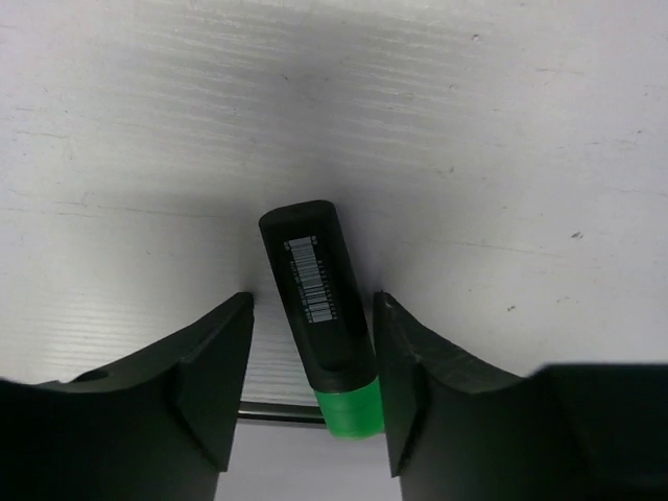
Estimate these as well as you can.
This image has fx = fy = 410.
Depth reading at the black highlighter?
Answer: 0.128 m
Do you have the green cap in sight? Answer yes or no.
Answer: Yes
